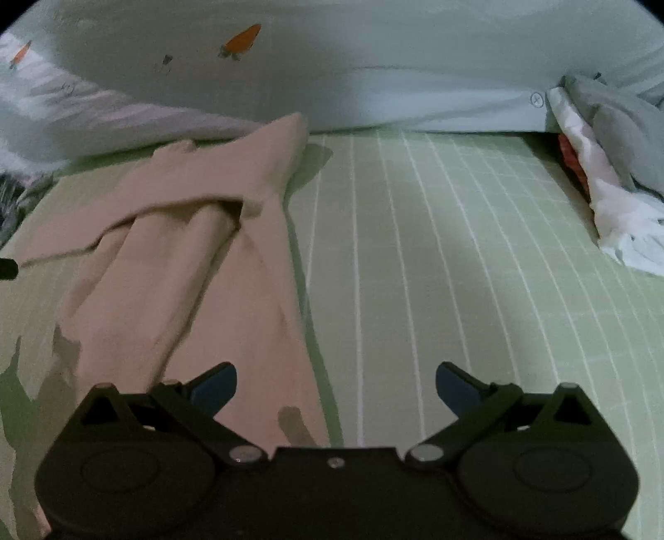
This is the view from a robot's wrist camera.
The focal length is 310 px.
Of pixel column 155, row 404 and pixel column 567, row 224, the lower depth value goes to pixel column 155, row 404.
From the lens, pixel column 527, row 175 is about 35.6cm away.
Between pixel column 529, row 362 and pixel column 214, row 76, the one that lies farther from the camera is pixel column 214, row 76.
